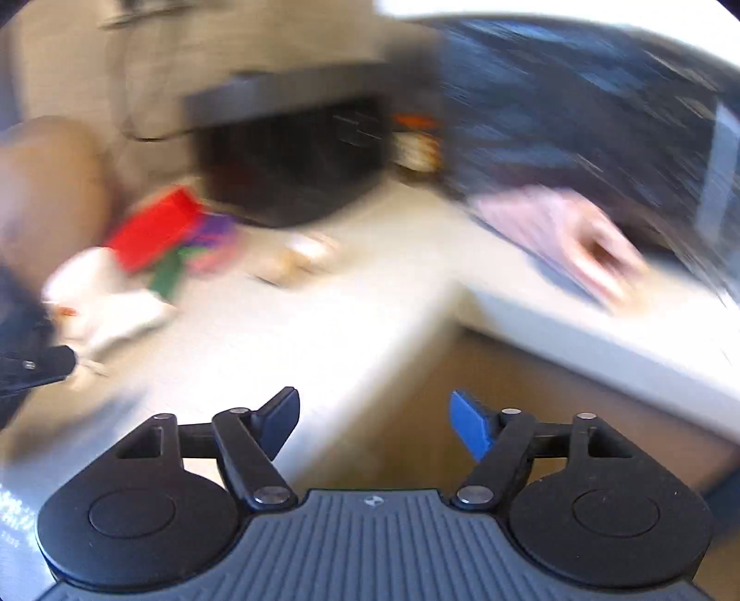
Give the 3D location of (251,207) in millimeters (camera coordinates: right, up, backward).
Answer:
(-174, 147, -466)

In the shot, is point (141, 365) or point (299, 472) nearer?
point (299, 472)

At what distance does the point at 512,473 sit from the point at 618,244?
0.321 m

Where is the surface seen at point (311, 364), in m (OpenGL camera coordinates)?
(-0.049, -0.044, -0.275)

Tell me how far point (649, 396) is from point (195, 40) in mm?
958

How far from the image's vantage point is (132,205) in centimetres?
56.1

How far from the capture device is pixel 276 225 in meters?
0.476

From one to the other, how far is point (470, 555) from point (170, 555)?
0.145 feet

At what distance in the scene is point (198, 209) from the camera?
470 millimetres

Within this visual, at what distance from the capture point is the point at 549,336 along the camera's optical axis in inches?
11.60

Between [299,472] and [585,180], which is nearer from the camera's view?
[299,472]

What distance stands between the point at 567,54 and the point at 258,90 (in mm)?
355

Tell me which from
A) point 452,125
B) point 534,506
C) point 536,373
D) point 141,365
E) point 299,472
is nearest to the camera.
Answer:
point 534,506

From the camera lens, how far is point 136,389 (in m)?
0.265

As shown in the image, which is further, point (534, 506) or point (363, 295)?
point (363, 295)

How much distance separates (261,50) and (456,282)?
75.9 cm

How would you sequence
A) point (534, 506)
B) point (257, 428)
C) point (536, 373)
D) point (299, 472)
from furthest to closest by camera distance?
point (536, 373), point (299, 472), point (257, 428), point (534, 506)

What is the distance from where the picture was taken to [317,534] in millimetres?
45

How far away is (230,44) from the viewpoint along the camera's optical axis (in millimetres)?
568

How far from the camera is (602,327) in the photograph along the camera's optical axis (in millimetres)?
264

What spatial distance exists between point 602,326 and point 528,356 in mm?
96

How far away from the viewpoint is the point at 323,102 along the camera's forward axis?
38.1 centimetres

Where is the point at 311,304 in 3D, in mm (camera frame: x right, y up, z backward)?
(-60, 5, -337)
